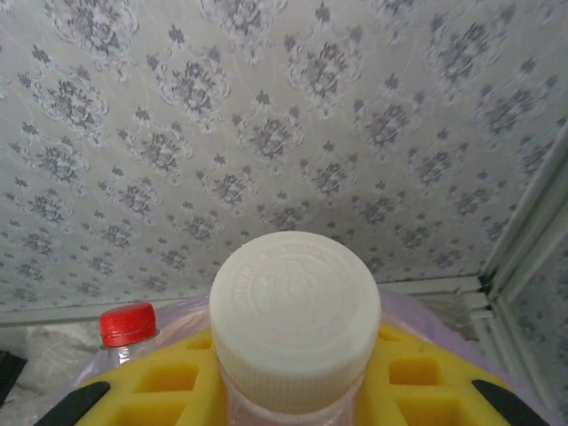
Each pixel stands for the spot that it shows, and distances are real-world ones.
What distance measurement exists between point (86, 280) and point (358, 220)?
0.44m

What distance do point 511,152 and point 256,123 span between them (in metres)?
0.27

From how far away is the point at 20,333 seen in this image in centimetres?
57.6

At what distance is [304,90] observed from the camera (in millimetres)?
311

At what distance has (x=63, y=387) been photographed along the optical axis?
50.1 cm

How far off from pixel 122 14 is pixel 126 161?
153mm

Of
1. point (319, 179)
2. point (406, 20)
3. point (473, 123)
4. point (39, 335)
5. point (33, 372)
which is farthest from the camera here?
point (39, 335)

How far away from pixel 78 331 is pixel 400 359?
63.5cm

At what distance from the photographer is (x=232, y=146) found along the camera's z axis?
1.174 feet

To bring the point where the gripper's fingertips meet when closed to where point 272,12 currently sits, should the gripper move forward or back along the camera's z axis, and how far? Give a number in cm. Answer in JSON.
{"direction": "forward", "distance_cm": 16.9}

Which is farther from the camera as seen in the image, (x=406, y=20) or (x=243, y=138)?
(x=243, y=138)

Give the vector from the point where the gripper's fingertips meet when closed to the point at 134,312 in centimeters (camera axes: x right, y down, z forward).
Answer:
(-8.7, 2.1, 10.4)

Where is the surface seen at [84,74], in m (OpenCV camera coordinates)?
(-0.173, -0.119, 0.296)

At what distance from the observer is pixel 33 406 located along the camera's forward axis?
49.5cm

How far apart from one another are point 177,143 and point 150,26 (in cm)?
11.3

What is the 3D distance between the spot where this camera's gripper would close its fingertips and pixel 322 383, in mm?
35

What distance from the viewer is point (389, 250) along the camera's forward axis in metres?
0.51

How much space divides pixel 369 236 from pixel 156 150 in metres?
0.29

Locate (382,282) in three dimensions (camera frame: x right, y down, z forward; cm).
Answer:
(16.1, 11.4, 57.0)

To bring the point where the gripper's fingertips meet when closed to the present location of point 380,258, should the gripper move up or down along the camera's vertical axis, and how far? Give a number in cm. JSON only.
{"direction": "down", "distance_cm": 3.3}

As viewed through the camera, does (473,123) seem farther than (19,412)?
No

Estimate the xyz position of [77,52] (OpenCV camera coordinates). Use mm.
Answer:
(-170, -132, 281)

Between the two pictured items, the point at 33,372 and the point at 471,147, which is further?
the point at 33,372

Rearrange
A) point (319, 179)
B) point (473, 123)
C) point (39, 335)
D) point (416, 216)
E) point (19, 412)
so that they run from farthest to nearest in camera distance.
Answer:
point (39, 335) > point (19, 412) > point (416, 216) > point (319, 179) > point (473, 123)

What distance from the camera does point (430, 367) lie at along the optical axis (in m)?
0.07

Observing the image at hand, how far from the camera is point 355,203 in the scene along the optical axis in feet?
1.40

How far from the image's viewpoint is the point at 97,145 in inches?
13.89
